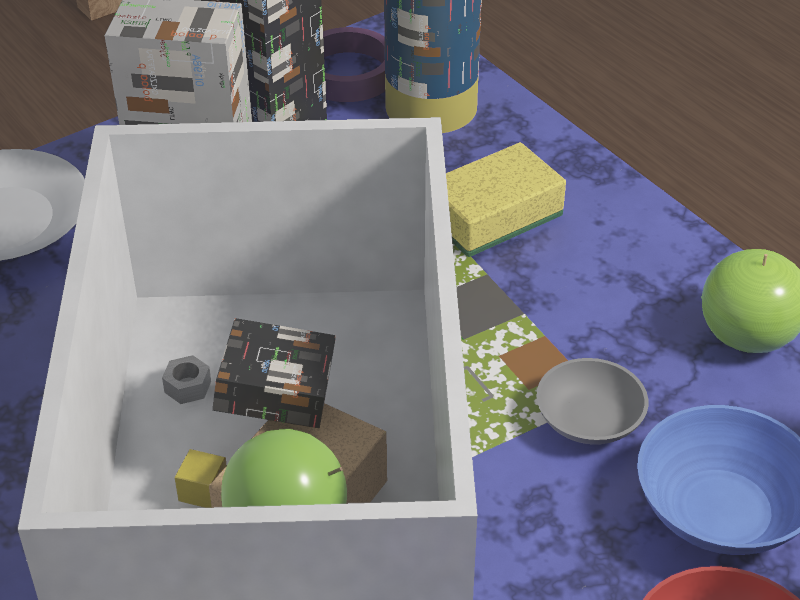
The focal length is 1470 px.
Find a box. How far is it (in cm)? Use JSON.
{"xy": [274, 373], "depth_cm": 102.7}
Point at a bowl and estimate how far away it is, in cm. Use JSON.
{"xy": [592, 400], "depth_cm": 112.8}
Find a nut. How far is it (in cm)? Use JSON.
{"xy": [188, 387], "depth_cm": 111.9}
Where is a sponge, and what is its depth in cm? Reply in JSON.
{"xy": [501, 198], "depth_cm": 124.9}
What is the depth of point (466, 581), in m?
0.881
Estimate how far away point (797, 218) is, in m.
2.237
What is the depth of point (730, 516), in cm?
104.7
